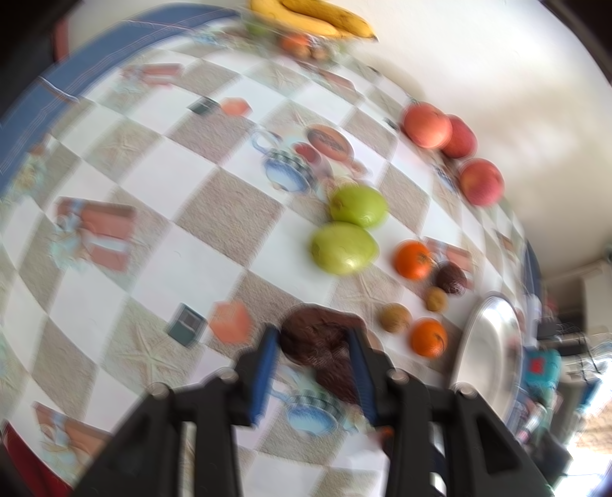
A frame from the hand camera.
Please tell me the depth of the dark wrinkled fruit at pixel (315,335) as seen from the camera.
10.7 cm
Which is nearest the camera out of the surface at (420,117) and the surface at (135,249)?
the surface at (135,249)
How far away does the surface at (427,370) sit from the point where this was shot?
20.2 cm
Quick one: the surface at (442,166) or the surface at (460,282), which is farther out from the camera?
the surface at (442,166)
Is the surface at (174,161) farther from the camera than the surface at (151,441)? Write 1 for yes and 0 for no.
1
